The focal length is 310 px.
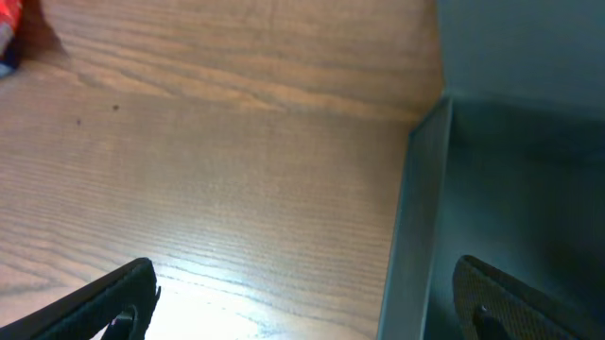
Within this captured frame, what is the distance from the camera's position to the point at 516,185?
245mm

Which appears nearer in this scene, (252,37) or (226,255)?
(226,255)

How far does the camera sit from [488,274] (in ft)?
0.257

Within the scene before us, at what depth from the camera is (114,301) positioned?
7.7 centimetres

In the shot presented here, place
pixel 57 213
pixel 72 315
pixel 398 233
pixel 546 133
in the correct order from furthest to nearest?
pixel 57 213
pixel 398 233
pixel 546 133
pixel 72 315

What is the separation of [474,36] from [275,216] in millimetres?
190

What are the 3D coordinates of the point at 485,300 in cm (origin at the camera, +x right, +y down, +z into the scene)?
(4.6, 3.3, 7.5)

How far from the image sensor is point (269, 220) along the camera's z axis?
258 mm

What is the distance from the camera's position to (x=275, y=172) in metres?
0.265

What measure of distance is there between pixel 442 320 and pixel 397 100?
181 mm

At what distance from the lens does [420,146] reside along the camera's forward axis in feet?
0.737

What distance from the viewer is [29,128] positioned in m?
0.291

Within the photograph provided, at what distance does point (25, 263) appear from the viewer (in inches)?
10.59

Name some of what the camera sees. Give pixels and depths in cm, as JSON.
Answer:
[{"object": "empty box", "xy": [529, 189], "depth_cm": 24.4}]

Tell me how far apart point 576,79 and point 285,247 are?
0.221 m

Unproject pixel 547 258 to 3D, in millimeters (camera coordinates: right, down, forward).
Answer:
(192, 70, 235)

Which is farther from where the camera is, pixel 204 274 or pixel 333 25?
pixel 333 25

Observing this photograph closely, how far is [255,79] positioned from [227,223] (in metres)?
0.131
